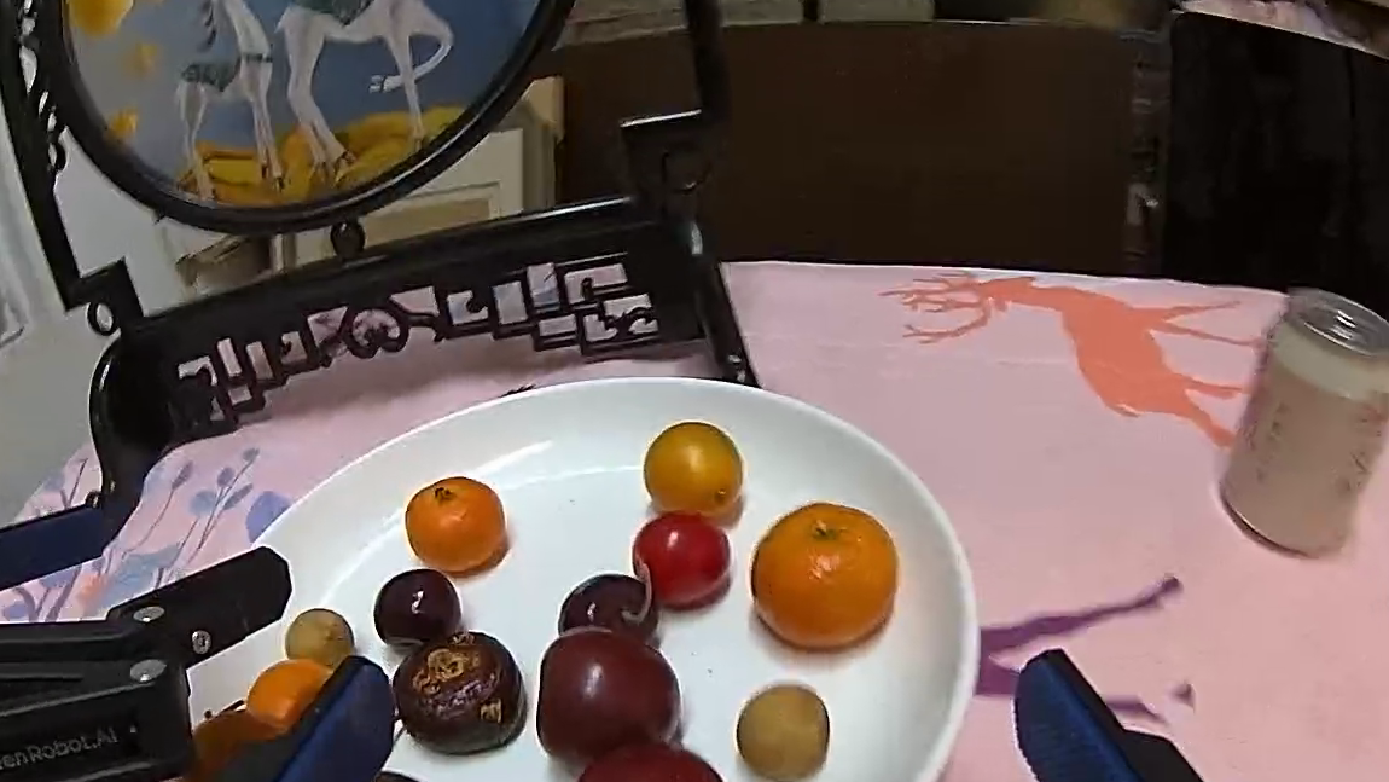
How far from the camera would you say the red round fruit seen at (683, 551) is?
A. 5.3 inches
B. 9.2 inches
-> B. 9.2 inches
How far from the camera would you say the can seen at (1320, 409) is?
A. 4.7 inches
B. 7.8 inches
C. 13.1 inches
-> B. 7.8 inches
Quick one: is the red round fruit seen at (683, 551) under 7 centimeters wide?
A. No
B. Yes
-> B. Yes
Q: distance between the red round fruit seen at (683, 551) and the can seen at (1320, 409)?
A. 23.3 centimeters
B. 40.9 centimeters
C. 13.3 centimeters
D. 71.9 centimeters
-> A. 23.3 centimeters
